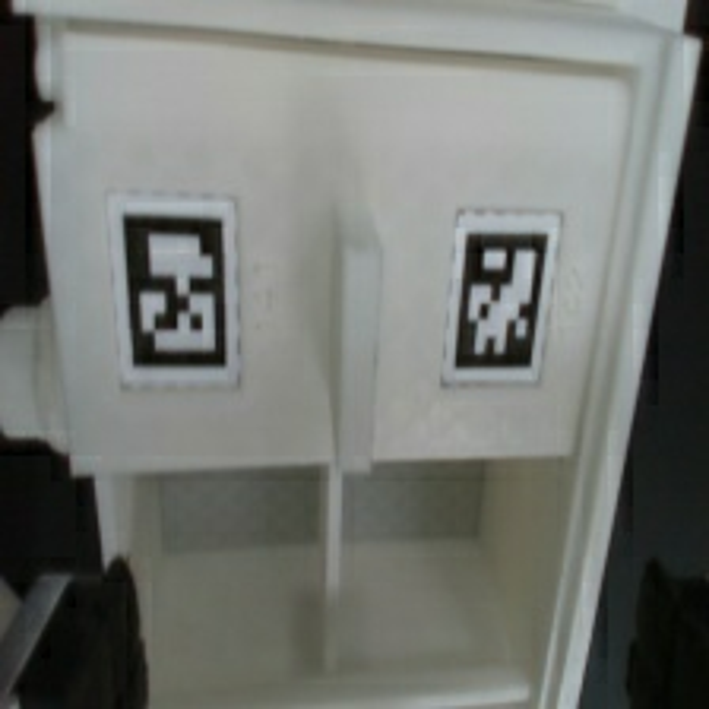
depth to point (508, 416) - 13.0 cm
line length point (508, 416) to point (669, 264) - 10.4 cm
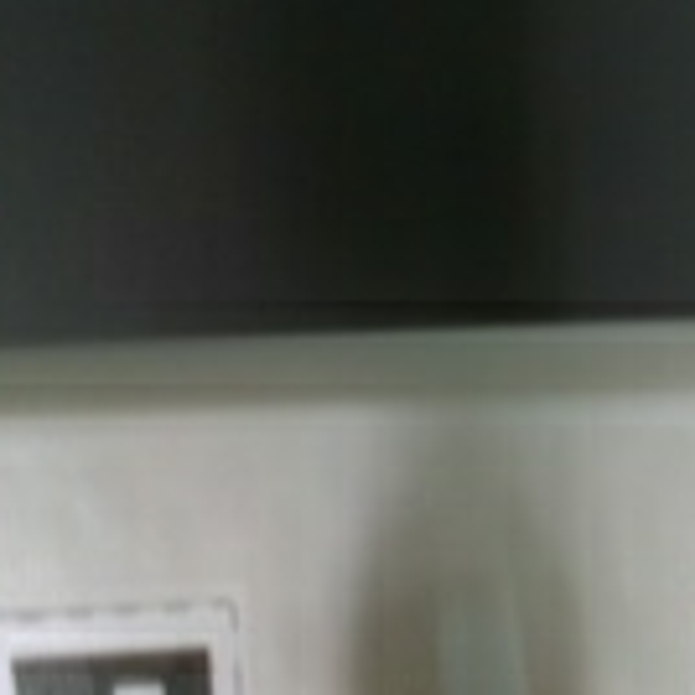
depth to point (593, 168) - 14.1 cm
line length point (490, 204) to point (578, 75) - 2.0 cm
